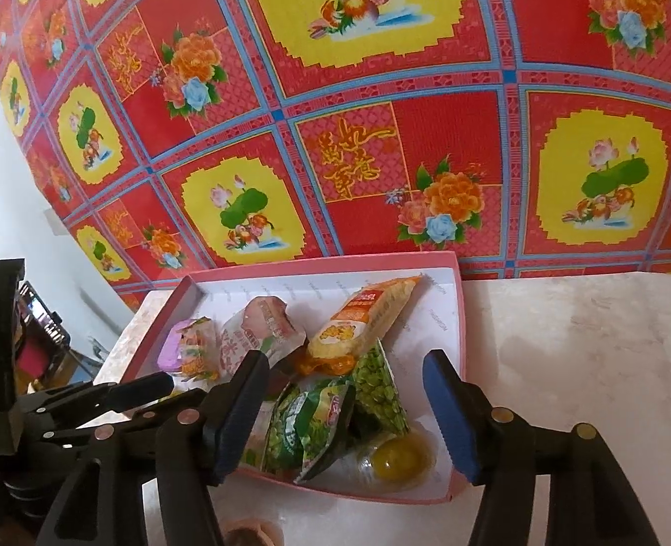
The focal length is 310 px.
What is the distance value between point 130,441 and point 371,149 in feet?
0.645

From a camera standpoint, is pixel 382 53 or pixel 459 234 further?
pixel 459 234

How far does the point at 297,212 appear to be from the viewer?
239 mm

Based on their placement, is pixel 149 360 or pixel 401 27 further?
pixel 149 360

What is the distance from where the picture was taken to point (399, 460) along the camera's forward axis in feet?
0.447

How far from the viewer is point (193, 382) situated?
223mm

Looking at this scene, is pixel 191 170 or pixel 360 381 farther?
pixel 191 170

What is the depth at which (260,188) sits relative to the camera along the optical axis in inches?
9.09

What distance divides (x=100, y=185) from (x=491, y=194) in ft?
1.264

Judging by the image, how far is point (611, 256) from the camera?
0.178 m

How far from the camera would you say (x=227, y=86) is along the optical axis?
0.172m

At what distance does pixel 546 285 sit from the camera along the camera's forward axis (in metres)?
0.200

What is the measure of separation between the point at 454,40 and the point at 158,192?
277mm

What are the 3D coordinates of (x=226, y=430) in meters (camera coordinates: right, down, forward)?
(-0.030, 0.042, 0.071)

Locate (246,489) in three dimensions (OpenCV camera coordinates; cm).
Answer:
(-6.1, 14.2, 15.9)

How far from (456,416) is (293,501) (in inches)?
5.27

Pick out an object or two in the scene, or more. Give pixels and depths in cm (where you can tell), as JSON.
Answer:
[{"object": "yellow jelly cup", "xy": [397, 460], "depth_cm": 13.7}, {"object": "box", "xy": [447, 335], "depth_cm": 20.0}, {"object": "green pea packets", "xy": [312, 430], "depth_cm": 12.8}, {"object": "small brown-filled cup", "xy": [248, 545]}, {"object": "marble table", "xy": [572, 365], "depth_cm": 14.8}]

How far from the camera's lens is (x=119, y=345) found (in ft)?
1.034
